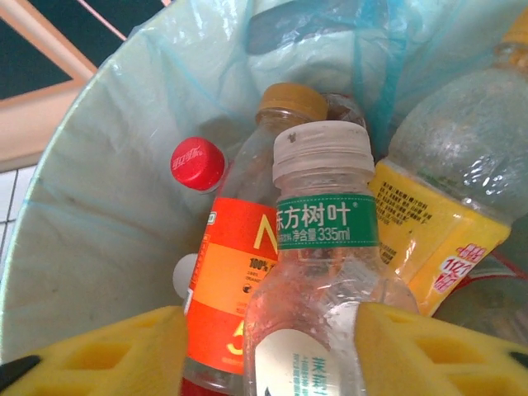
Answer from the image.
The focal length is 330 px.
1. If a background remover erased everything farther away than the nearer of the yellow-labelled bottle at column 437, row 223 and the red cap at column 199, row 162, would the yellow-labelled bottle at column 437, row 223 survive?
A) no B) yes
B)
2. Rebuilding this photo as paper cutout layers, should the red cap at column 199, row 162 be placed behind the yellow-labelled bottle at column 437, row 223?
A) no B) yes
B)
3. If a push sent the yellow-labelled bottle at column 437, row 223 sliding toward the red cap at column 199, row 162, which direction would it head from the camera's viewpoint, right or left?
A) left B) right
A)
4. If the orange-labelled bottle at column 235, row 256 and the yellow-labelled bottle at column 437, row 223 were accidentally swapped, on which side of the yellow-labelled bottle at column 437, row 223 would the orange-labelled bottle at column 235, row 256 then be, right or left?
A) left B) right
B)
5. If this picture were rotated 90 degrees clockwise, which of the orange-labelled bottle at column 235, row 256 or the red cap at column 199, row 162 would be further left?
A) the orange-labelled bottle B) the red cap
A)
